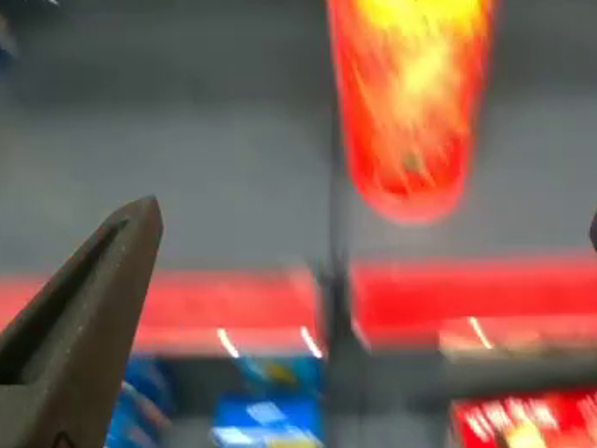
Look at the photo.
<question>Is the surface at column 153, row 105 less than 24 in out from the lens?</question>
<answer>yes</answer>
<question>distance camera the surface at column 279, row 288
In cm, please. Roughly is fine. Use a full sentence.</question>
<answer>From the lens, the surface at column 279, row 288 is about 29 cm away.</answer>
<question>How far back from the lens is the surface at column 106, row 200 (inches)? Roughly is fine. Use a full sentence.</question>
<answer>In this image, the depth of the surface at column 106, row 200 is roughly 13 in.</answer>
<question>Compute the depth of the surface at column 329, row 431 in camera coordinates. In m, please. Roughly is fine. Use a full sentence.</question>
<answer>From the lens, the surface at column 329, row 431 is about 0.58 m away.</answer>
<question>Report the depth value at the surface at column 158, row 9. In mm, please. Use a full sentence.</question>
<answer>The surface at column 158, row 9 appears at a camera distance of 490 mm.</answer>
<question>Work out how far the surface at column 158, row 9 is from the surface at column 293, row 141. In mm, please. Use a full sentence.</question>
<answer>The direct distance between the surface at column 158, row 9 and the surface at column 293, row 141 works out to 225 mm.</answer>
